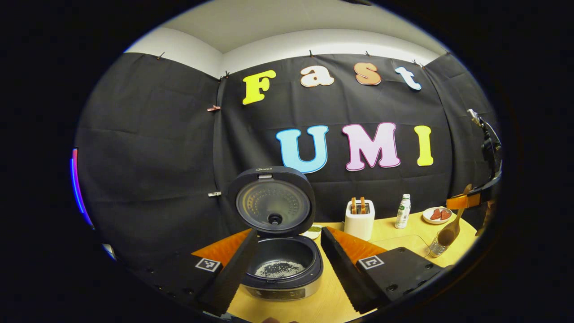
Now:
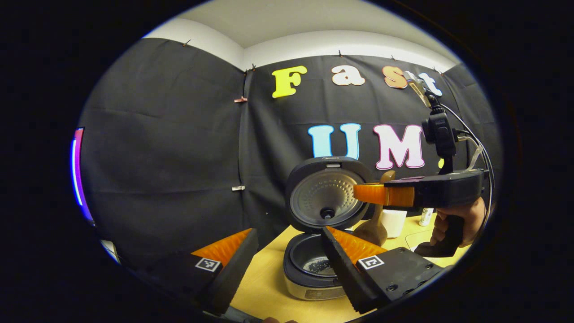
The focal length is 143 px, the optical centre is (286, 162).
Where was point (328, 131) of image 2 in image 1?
[295, 135]
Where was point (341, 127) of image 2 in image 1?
[309, 130]
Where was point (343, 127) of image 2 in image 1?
[311, 129]
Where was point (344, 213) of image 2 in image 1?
[292, 219]
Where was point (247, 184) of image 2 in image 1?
[223, 190]
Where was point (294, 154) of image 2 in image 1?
[264, 160]
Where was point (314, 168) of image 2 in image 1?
[248, 179]
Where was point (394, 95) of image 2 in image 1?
[366, 93]
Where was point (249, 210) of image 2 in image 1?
[226, 214]
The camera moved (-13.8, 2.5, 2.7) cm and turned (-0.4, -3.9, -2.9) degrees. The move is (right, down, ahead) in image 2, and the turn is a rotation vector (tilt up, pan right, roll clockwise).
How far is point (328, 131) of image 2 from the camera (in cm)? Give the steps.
In image 1: (295, 135)
Lens distortion: too large to triangulate
Depth ≈ 87.4 cm
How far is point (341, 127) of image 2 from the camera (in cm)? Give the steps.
In image 1: (309, 130)
Lens distortion: too large to triangulate
Depth ≈ 84.3 cm
